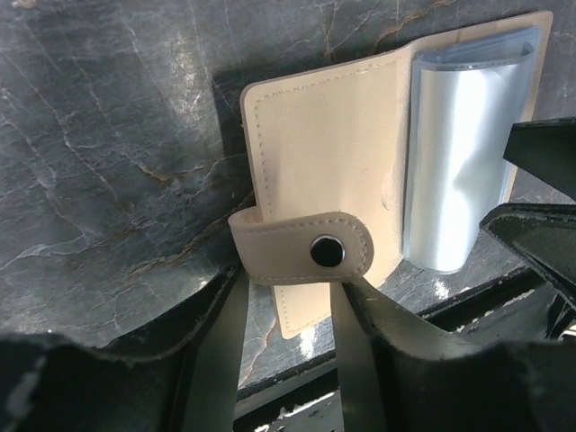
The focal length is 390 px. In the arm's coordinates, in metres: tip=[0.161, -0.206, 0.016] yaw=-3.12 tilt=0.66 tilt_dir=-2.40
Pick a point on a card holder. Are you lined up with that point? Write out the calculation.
Card holder: at (325, 116)
Going straight down, the gripper lands at: (274, 252)
Gap right in the image ≈ 0.015 m
Gap up in the image ≈ 0.055 m
Image right, in the arm's axes = (cos(yaw), sin(yaw)) = (cos(-3.12), sin(-3.12)) = (-1.000, -0.022)
Image up, in the arm's axes = (-sin(yaw), cos(yaw)) = (0.022, -1.000)
Move = gap right * image right + gap up * image up = 0.015 * (-1.000, -0.022) + 0.055 * (0.022, -1.000) = (-0.014, -0.055) m
New position = tip + move = (0.161, -0.206) + (-0.014, -0.055) = (0.147, -0.261) m
Distance to move = sqrt((-0.014)^2 + (-0.055)^2) = 0.057 m
Lined up (within 0.02 m)? 0.057 >= 0.02, so no
